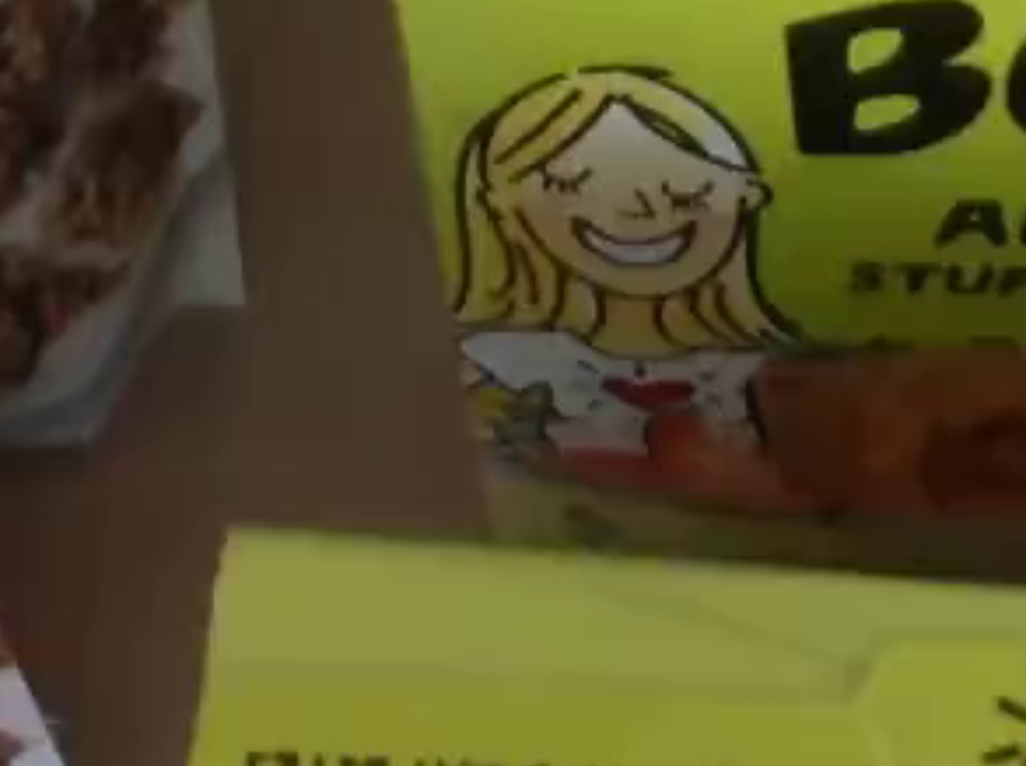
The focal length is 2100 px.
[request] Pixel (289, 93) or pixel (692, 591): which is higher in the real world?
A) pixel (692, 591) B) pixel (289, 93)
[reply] A
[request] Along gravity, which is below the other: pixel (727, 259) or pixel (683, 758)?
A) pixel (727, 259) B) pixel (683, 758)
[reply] A
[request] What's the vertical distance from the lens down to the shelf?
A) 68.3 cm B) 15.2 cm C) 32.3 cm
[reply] C
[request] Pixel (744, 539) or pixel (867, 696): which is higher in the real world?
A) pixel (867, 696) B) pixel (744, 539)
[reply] A
